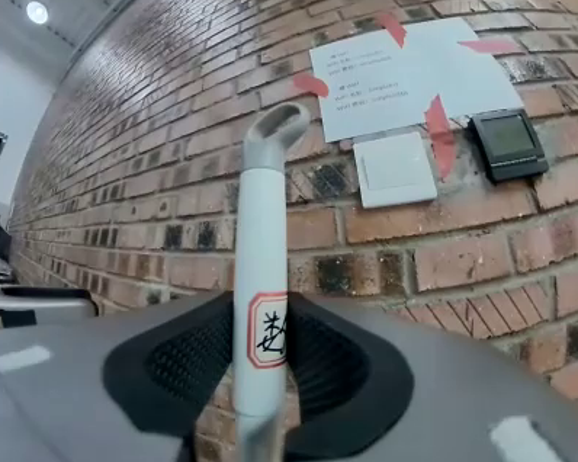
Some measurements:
camera to the small red-edged sticker near <266, 333> distance pls
[cm]
around 10.0 cm
Of the two, the spot at pixel <452, 311> and the spot at pixel <215, 23>, which is closest to the camera?
the spot at pixel <452, 311>
How far off is the spot at pixel <401, 228> from whoever took this picture, in cm?
around 24.4 cm
camera-to-spot at pixel <222, 93> minus camera-to-spot at pixel <458, 266>, in cm?
around 16.5 cm
Report the depth value at the spot at pixel <279, 99>. [cm]
around 32.9 cm
How far does the camera sit from the spot at pixel <446, 124>, in cm?
around 23.4 cm
Between the small red-edged sticker near <266, 333> and the spot at pixel <452, 311>, how far is it, in cm?
around 22.1 cm
In three-dimensional space, how far apart are the spot at pixel <215, 23> and the spot at pixel <222, 93>, in cm?
around 36.4 cm
